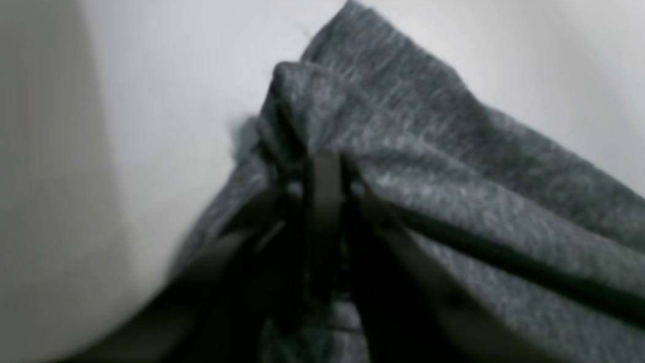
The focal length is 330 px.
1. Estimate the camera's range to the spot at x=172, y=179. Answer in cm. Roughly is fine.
~13 cm
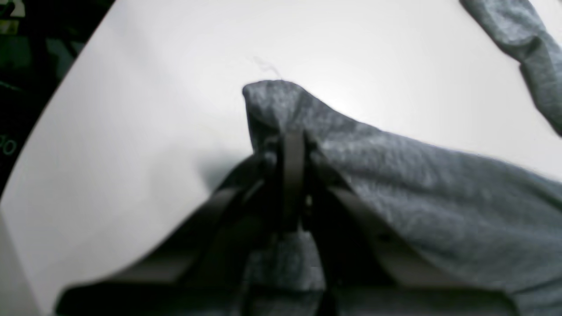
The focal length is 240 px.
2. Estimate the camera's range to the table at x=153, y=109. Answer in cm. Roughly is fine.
~19 cm
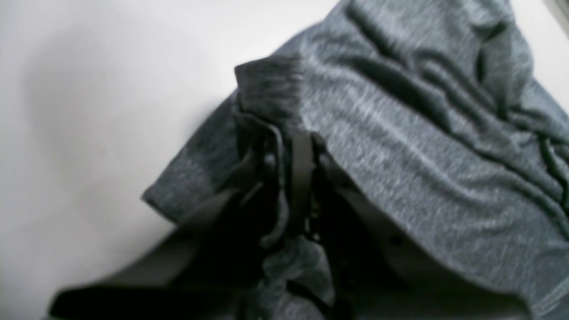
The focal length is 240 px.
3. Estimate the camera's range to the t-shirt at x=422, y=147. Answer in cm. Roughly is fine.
~21 cm
